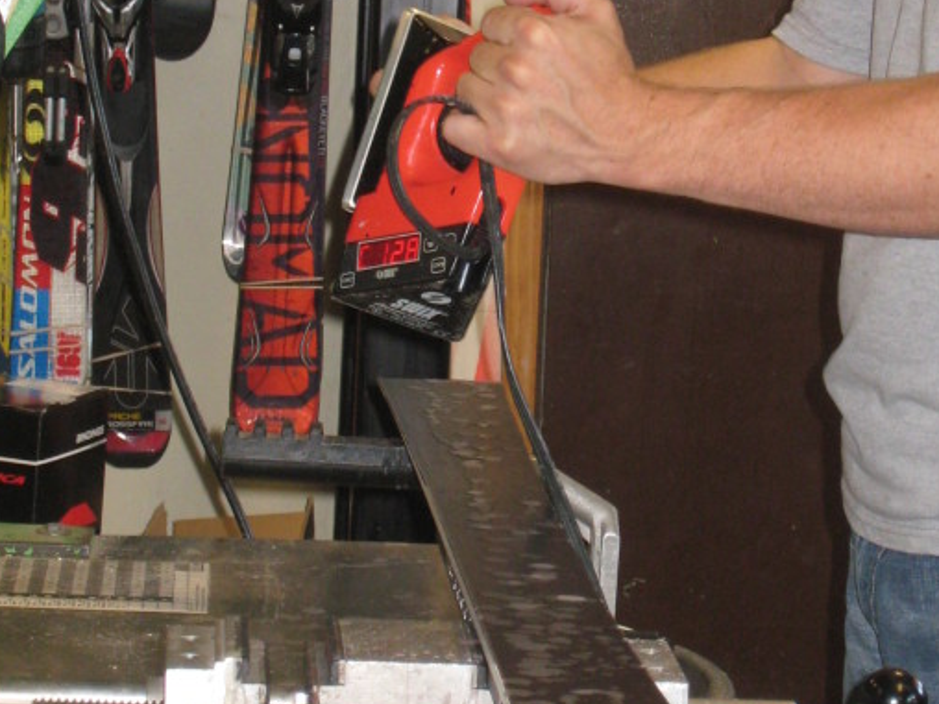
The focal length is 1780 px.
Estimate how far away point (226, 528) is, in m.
3.100
